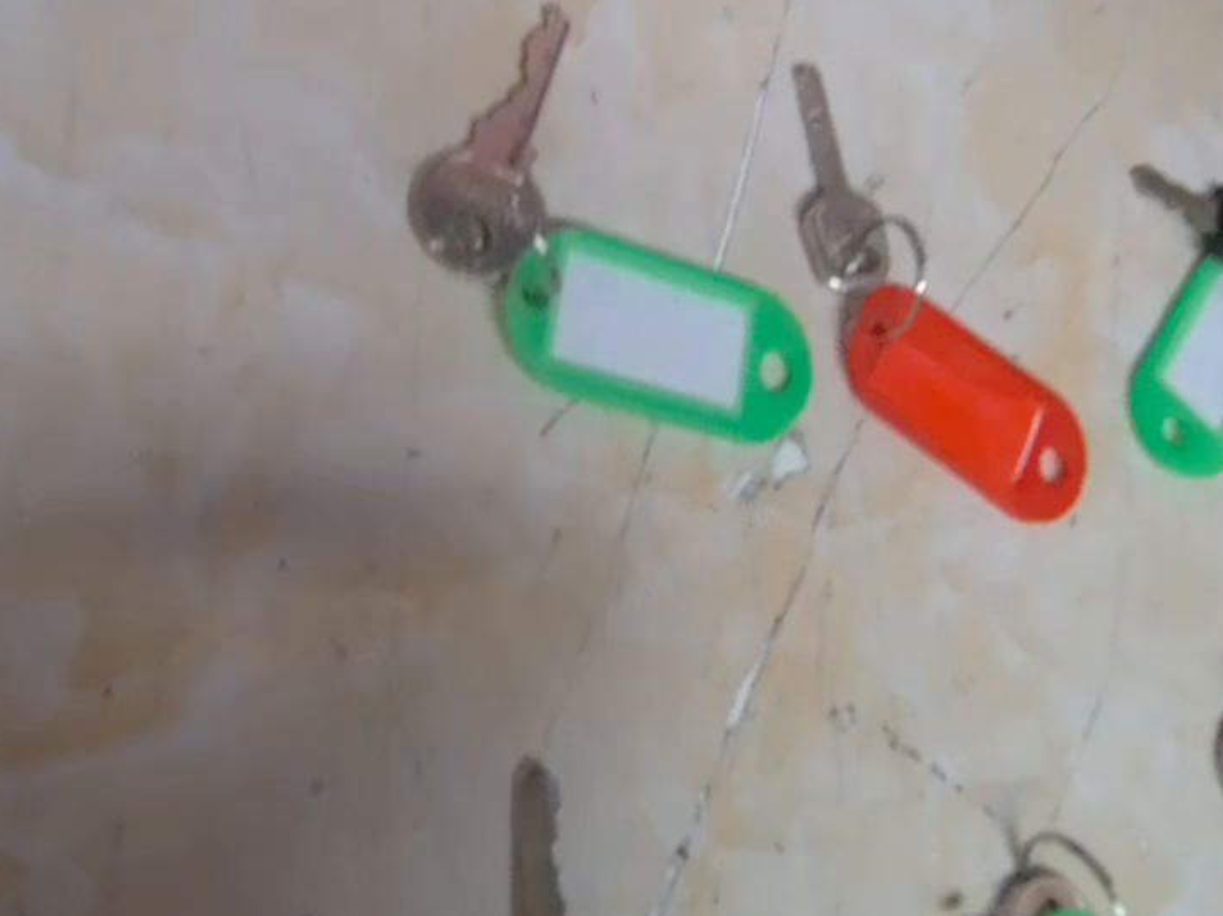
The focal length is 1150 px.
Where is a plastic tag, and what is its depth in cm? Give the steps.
Pixel: (645, 333)
Endpoints: (505, 288), (809, 389)
Apparent span = sqrt((809 - 505)^2 + (389 - 288)^2) = 320 px
Actual span ≈ 4.8 cm
Depth = focal length * actual span / apparent span = 1150 * 4.8 / 320 = 17.2 cm
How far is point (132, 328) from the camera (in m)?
0.137
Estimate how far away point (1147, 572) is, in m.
0.196
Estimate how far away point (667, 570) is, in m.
0.159
